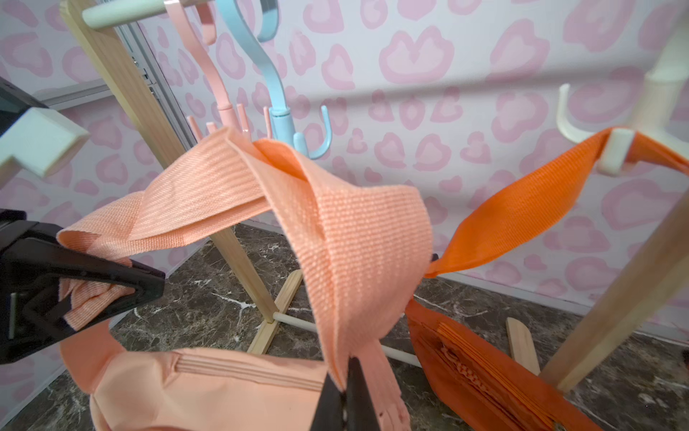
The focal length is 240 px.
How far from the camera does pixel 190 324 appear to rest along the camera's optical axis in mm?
503

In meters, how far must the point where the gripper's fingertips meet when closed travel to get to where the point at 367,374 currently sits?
0.01

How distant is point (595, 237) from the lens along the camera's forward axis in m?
0.37

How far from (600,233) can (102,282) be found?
0.59m

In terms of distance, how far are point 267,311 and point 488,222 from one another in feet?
1.31

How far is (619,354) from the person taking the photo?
14.13 inches

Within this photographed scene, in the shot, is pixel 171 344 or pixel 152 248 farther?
pixel 171 344

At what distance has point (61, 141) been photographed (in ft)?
0.49

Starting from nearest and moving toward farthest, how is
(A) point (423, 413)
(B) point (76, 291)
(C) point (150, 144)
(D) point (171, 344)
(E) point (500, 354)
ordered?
(B) point (76, 291) < (C) point (150, 144) < (E) point (500, 354) < (A) point (423, 413) < (D) point (171, 344)

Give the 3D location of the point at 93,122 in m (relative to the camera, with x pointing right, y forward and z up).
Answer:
(-0.523, 0.506, 0.184)

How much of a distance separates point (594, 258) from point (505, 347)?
0.19 metres

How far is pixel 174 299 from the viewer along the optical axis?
55.9 cm

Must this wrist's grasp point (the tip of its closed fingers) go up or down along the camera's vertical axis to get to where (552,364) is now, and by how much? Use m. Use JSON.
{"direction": "down", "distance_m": 0.107}

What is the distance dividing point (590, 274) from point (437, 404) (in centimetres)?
32.5

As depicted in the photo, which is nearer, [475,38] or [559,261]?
[475,38]

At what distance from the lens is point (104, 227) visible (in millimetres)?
170

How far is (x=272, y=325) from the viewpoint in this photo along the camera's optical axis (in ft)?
1.51

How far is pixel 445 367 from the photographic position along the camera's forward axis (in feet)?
1.11

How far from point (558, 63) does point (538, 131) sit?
0.247ft

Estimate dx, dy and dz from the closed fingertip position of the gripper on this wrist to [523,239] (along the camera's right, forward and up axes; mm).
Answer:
(119, 70, 36)

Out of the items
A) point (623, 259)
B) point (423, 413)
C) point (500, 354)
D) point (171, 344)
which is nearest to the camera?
point (500, 354)

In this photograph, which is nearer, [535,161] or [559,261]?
[535,161]

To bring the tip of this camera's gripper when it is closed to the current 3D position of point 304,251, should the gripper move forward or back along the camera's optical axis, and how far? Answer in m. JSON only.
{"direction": "back", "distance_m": 0.021}

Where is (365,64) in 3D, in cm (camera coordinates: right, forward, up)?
(3.7, 37.4, 21.9)

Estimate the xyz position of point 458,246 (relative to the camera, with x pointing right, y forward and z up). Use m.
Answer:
(0.102, 0.212, -0.025)

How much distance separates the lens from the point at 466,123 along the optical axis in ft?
1.17

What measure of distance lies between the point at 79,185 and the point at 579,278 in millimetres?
976
